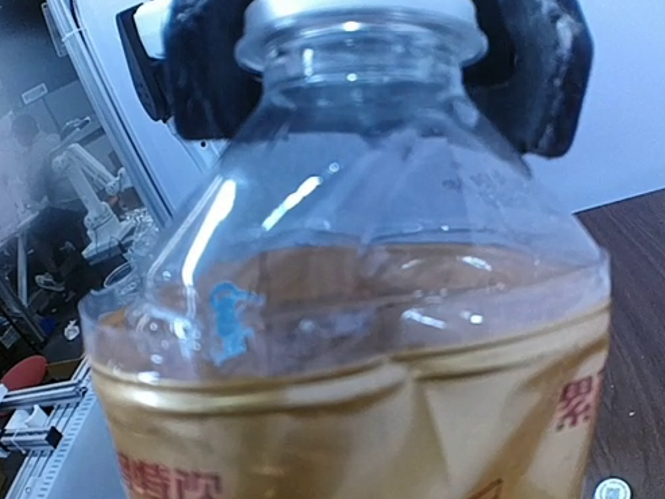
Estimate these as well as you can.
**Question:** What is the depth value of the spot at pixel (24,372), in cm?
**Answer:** 154.0 centimeters.

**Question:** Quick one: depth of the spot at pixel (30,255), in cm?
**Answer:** Maybe 313.9 centimeters.

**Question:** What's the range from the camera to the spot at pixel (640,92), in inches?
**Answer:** The spot at pixel (640,92) sits about 22.3 inches away.

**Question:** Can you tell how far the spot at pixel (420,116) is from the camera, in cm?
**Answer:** It's roughly 6.4 centimeters from the lens.

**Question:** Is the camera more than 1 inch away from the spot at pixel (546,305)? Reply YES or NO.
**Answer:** YES.

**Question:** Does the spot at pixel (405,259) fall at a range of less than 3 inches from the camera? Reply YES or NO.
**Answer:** YES.

